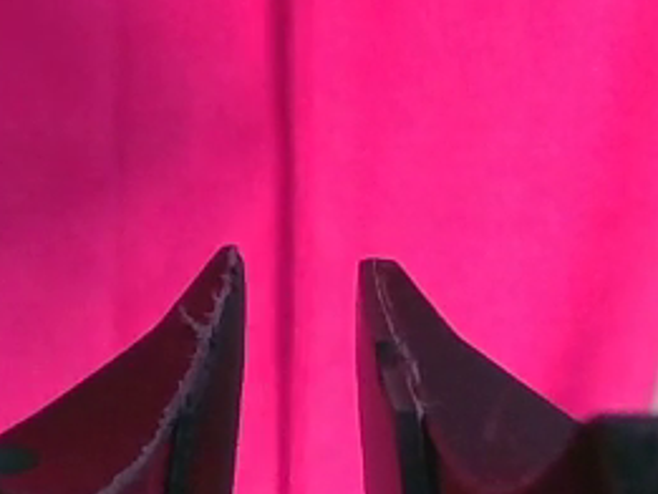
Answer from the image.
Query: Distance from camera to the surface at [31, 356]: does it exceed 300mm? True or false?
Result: false
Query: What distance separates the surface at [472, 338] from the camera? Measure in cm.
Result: 22cm
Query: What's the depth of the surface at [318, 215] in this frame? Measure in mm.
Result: 178mm
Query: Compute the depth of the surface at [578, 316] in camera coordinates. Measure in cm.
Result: 23cm
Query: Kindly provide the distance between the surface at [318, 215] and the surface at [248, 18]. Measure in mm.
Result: 39mm
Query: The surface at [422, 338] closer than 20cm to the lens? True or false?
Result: true
